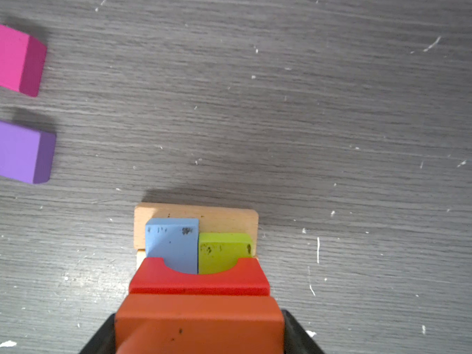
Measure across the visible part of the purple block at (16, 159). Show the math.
Actual size: about 3.0 cm
Edges: (12, 178), (25, 126)
Size in the image = sqrt((25 - 12)^2 + (178 - 126)^2) = 54 px
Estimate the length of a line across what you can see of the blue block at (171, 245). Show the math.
Actual size: about 2.8 cm
Edges: (145, 245), (198, 246)
Size in the image = sqrt((198 - 145)^2 + (246 - 245)^2) = 53 px
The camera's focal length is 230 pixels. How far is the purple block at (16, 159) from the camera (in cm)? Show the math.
Distance = focal length * actual size / size in the image = 230 * 3.0 / 54 = 12.8 cm
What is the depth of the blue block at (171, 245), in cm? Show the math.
Distance = focal length * actual size / size in the image = 230 * 2.8 / 53 = 12.2 cm
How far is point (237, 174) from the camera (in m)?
0.15
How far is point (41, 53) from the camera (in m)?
0.14
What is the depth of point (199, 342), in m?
0.08
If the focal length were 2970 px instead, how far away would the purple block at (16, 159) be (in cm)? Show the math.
Distance = focal length * actual size / size in the image = 2970 * 3.0 / 54 = 165.0 cm
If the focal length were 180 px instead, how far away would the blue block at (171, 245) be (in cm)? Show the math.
Distance = focal length * actual size / size in the image = 180 * 2.8 / 53 = 9.5 cm
